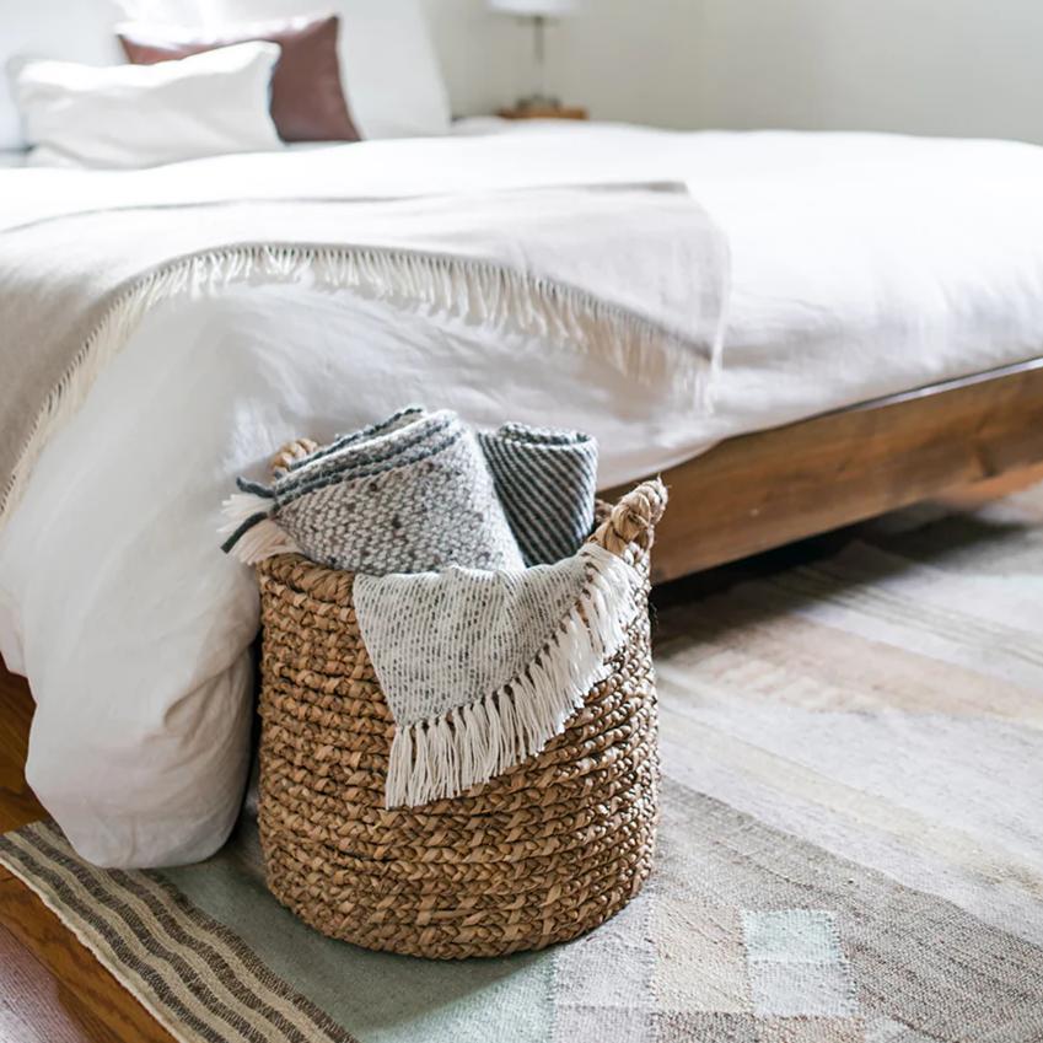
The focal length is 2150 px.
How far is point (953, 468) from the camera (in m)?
3.796
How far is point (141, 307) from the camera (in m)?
2.793
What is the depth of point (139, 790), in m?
2.643
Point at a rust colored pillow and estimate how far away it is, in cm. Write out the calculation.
Position in the image: (290, 79)
Endpoints: (121, 27), (344, 98)
Apparent span = √((344 - 121)² + (98 - 27)²) = 234 px
Physical span ≈ 52.0 cm
Depth = focal length × physical span / apparent span = 2150 × 52.0 / 234 = 477.8 cm
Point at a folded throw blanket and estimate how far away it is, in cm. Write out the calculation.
Position in the image: (380, 503)
Endpoints: (225, 512), (495, 495)
Apparent span = √((495 - 225)² + (512 - 495)²) = 271 px
Physical span ≈ 31.8 cm
Depth = focal length × physical span / apparent span = 2150 × 31.8 / 271 = 252.3 cm
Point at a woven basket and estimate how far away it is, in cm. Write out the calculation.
Position in the image: (472, 837)
Endpoints: (262, 752), (652, 826)
Apparent span = √((652 - 262)² + (826 - 752)²) = 397 px
Physical span ≈ 47.2 cm
Depth = focal length × physical span / apparent span = 2150 × 47.2 / 397 = 255.6 cm
